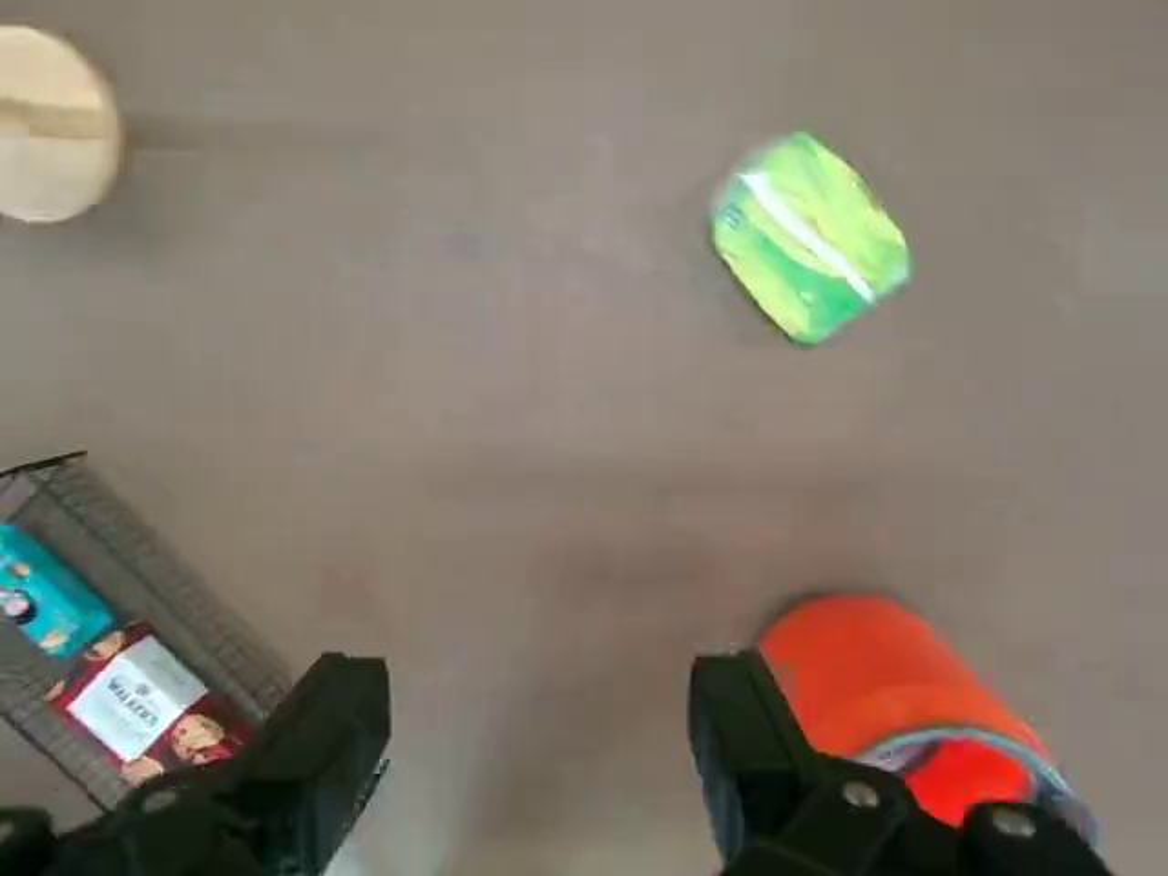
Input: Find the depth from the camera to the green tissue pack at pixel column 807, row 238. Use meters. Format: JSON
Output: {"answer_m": 0.51}
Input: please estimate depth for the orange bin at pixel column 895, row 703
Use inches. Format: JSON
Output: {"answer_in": 17}
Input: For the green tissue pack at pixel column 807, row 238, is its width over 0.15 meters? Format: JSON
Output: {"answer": false}
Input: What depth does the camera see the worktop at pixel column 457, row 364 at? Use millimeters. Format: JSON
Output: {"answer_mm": 594}
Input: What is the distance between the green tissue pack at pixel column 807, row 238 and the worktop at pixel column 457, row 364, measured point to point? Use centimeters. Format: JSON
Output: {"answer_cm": 29}
